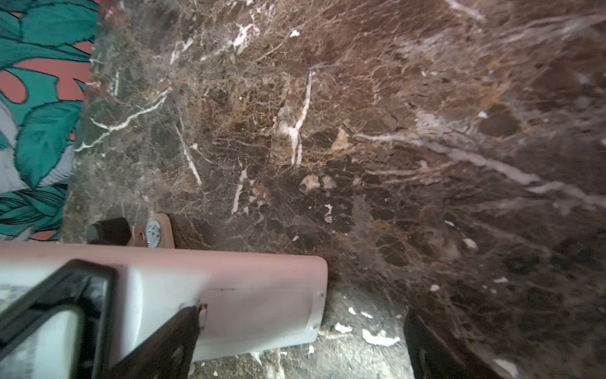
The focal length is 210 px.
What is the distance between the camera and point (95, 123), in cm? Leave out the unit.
36.0
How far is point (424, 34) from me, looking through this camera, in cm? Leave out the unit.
13.3
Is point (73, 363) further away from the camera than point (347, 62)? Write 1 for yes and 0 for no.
0
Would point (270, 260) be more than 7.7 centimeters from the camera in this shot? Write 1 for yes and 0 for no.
1
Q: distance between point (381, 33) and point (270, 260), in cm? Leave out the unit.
15.8
